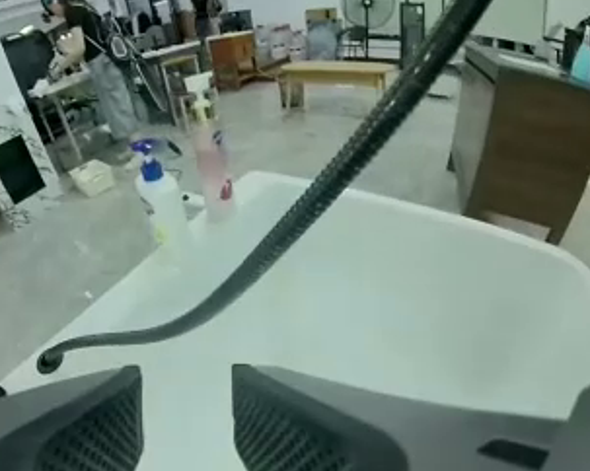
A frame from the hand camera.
1. distance from the surface at (x=265, y=218) to the surface at (x=232, y=109)?
A: 1700 mm
B: 2859 mm
C: 4807 mm
B
2. Estimate the camera's range to the surface at (x=119, y=353).
A: 337 mm
B: 496 mm
A
3. Out of the surface at (x=37, y=63) and the surface at (x=419, y=228), which one is the farther away?
A: the surface at (x=419, y=228)
B: the surface at (x=37, y=63)
B
4. Could you estimate how far the surface at (x=415, y=242) is from the camera?
A: 560 mm
B: 362 mm
C: 234 mm
D: 865 mm
A
5. farther from camera: the surface at (x=232, y=109) or the surface at (x=265, y=218)?
A: the surface at (x=232, y=109)
B: the surface at (x=265, y=218)
A
6. how far away is the surface at (x=78, y=285) from the camera in this shot
A: 555 mm
B: 1086 mm
B
